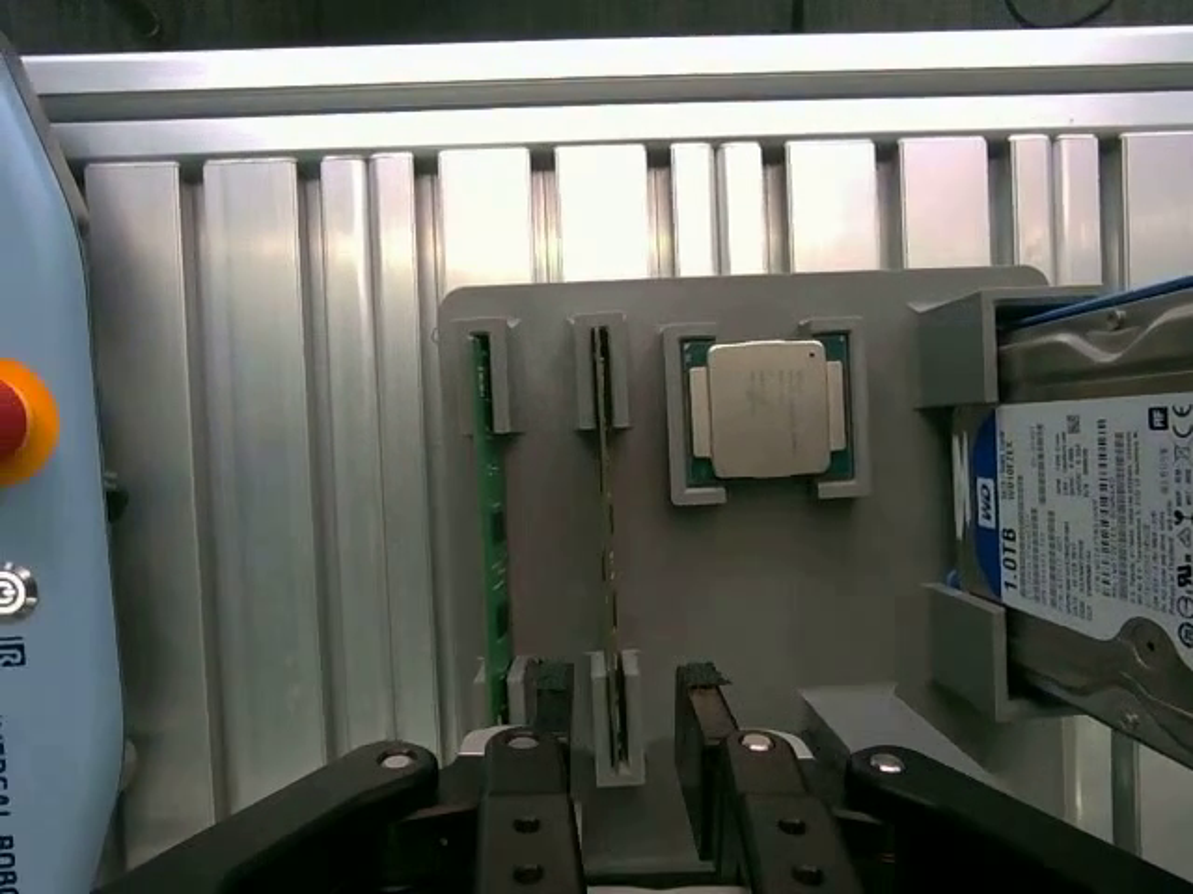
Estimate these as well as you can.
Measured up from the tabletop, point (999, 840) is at 172 mm.
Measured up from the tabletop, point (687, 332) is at 19 mm.
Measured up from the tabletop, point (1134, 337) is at 95 mm.
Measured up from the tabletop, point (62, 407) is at 39 mm.
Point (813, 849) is 176 mm above the tabletop.
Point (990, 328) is 46 mm above the tabletop.
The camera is 254 mm above the tabletop.
